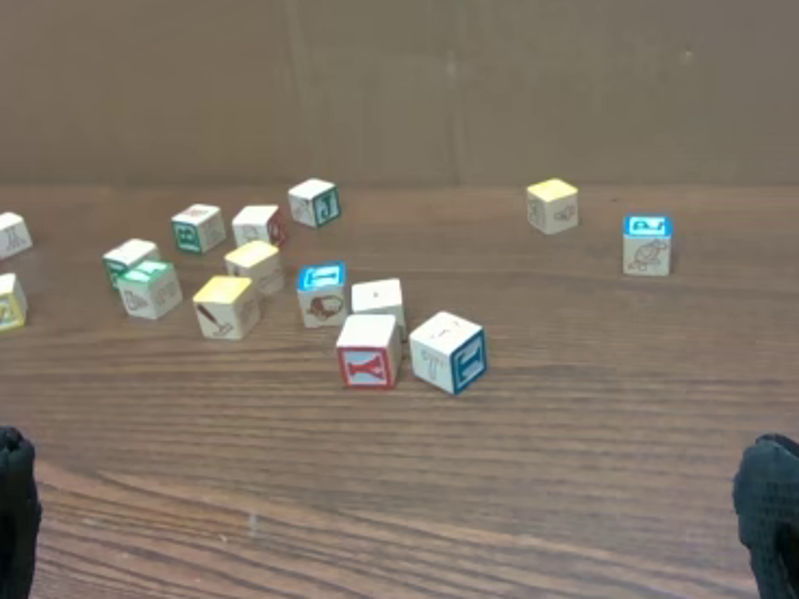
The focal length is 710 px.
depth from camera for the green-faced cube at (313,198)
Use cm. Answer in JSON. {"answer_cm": 59.7}
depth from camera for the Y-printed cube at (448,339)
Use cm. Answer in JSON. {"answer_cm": 38.4}
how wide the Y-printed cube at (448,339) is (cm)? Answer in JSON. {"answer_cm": 4.7}
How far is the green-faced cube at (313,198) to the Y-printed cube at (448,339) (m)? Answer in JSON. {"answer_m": 0.248}
